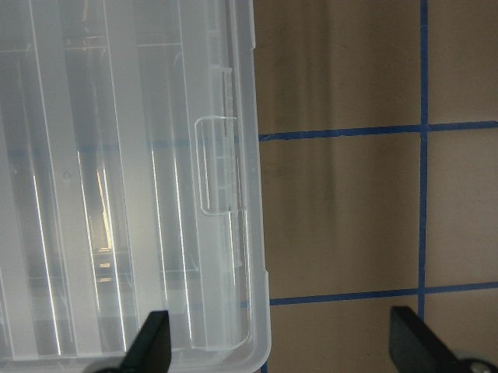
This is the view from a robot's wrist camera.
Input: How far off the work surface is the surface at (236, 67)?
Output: It's 171 mm up.
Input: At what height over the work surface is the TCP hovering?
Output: I'd estimate 350 mm.
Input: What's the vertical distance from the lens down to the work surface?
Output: It's 499 mm up.
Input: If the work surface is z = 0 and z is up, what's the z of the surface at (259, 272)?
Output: Its height is 175 mm.
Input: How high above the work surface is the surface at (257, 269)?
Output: Its height is 175 mm.
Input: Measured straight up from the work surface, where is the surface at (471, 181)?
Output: Its height is 0 mm.
